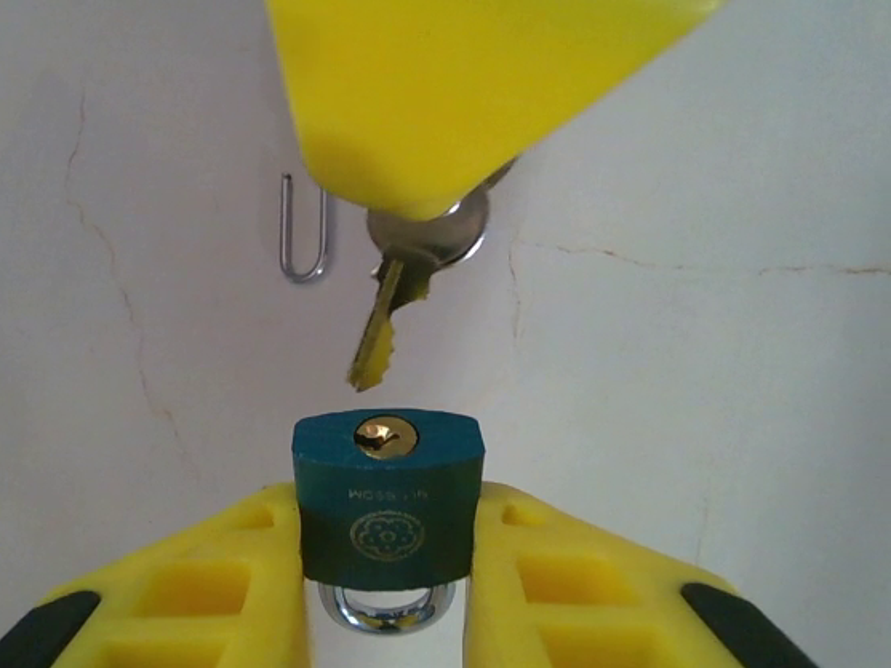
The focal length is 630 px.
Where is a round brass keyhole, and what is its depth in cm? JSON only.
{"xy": [383, 435], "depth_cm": 8.2}
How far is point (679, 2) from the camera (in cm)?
4.2
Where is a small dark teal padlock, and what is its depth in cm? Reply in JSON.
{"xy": [387, 502], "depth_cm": 7.9}
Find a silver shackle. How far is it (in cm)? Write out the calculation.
Position in the image: (375, 614)
Opposite edges: (327, 610), (447, 609)
Size in pixels = sqrt((447 - 327)^2 + (610 - 609)^2) = 120 px
True size: about 1.7 cm
Depth = focal length * true size / size in pixels = 630 * 1.7 / 120 = 8.9 cm
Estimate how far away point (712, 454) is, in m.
0.193
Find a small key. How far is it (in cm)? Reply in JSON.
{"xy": [392, 299], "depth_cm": 8.1}
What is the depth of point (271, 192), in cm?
28.2
